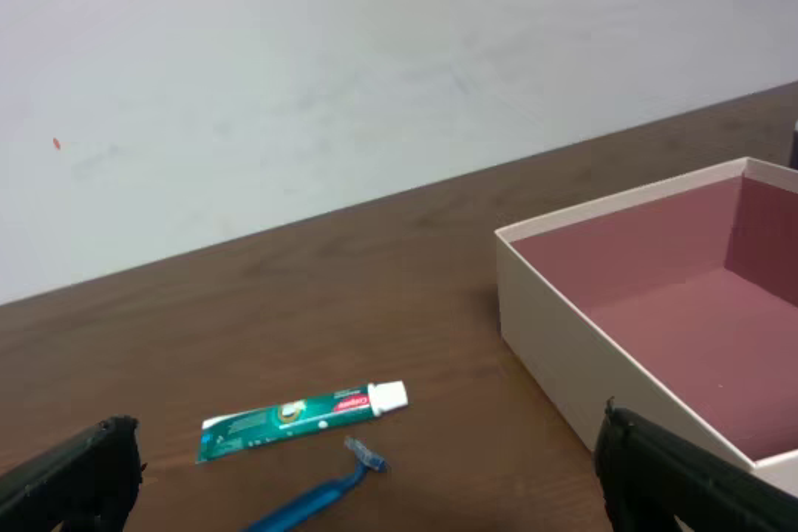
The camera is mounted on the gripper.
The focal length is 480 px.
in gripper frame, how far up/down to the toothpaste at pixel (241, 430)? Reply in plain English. Shift 169 mm down.
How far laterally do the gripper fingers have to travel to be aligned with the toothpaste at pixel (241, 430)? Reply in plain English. Should be 78 mm to the left.
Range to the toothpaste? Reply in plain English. 322 mm or so.
